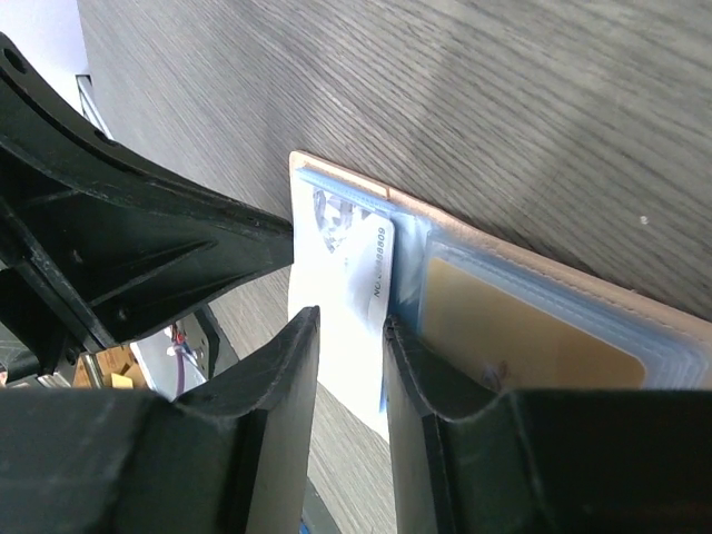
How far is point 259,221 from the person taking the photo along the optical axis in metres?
0.172

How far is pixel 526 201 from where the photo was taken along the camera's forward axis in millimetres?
100

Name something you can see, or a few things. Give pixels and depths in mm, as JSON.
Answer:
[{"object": "pale card", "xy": [339, 268], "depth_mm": 159}, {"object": "yellowish card", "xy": [523, 335], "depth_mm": 107}]

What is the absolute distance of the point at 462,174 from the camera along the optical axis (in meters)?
0.112

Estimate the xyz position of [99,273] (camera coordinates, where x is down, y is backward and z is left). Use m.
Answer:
(0.002, -0.154, 0.092)

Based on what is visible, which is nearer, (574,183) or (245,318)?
(574,183)

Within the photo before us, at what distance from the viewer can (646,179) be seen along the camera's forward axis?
0.079m

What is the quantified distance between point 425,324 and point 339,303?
4.4 cm

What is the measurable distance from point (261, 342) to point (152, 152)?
0.623 feet

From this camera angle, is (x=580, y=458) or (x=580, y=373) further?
(x=580, y=373)

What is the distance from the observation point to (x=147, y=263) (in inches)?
6.21

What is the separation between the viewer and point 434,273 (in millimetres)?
125

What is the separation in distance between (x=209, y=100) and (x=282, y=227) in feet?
0.323

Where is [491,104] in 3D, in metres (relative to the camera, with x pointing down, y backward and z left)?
(-0.037, -0.100, -0.031)

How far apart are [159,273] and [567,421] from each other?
0.160 metres

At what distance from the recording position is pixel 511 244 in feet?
0.347

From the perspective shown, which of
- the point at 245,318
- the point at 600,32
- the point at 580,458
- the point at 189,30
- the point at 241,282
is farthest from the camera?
the point at 245,318

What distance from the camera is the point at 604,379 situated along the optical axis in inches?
3.66
